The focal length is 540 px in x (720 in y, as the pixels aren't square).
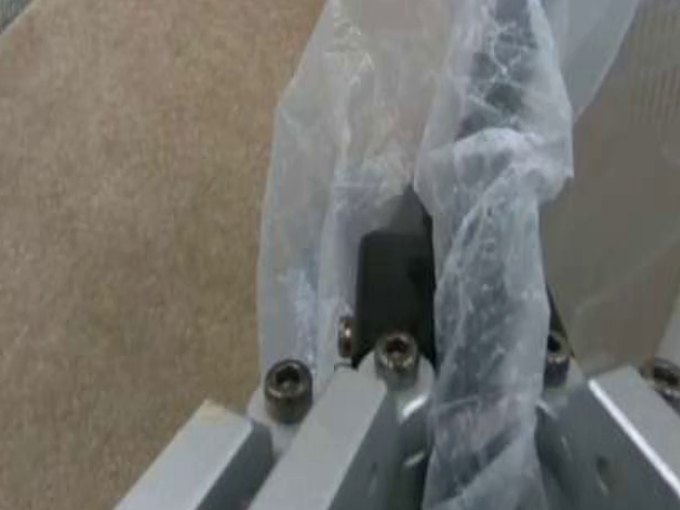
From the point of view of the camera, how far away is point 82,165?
435 millimetres

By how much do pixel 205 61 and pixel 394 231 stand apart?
401mm

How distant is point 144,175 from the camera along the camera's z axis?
0.43m

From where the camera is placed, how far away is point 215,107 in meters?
0.47

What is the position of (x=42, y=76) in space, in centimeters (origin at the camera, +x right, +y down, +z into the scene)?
(-24.5, -11.2, 46.3)

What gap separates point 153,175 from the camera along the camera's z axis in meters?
0.44

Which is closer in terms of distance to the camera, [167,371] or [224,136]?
[167,371]

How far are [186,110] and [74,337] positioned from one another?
0.530 feet

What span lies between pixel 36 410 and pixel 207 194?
0.16m

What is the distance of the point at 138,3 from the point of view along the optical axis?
19.71 inches

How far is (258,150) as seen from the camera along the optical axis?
0.45 metres

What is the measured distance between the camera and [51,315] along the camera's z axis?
1.277 ft

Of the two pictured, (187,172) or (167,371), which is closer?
(167,371)

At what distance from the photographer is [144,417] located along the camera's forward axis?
1.209 feet

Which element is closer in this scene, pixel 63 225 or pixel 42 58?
pixel 63 225

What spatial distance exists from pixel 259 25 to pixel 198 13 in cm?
5.6

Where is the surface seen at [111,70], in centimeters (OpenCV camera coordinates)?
(-19.2, -11.8, 47.0)

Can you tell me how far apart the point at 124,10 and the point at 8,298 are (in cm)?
21.8

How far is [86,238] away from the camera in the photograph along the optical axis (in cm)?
41.2

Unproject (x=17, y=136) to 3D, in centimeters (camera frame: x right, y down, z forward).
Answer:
(-25.2, -7.0, 44.1)

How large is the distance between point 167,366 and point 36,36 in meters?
0.26
